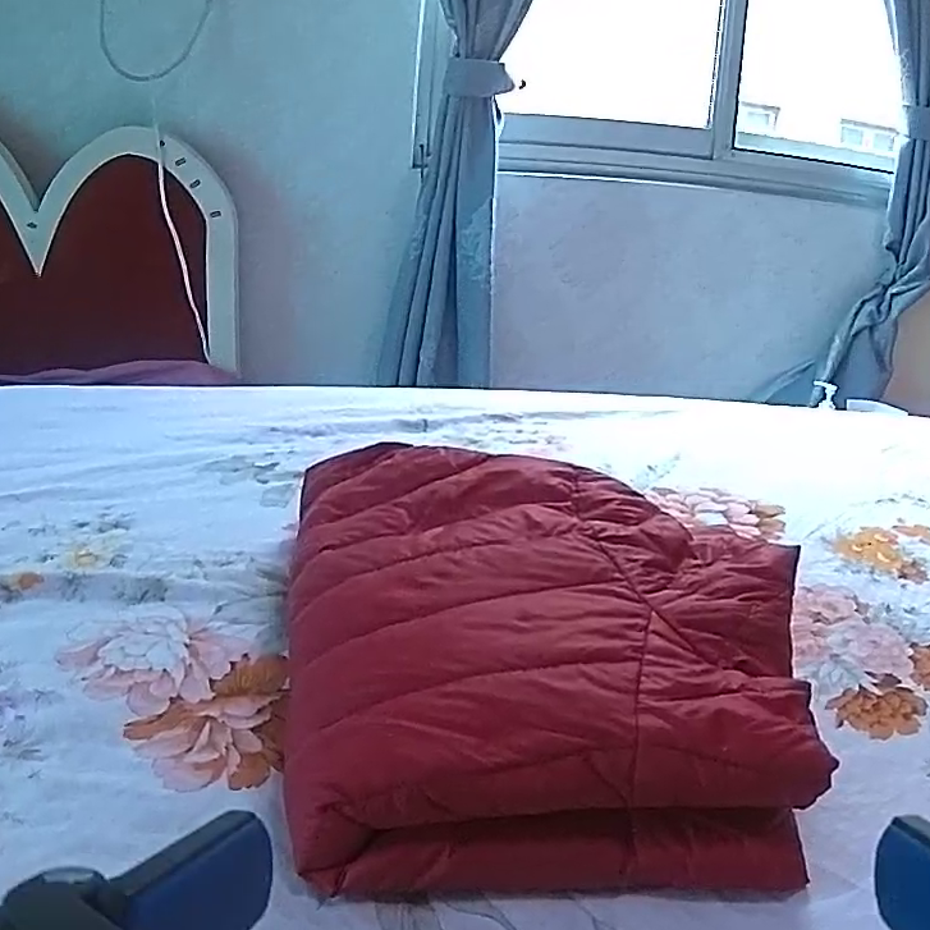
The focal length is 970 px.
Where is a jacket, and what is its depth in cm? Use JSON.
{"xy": [532, 669], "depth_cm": 38.1}
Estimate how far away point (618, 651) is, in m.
0.394
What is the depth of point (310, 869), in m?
0.348
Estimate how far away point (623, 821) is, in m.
0.371
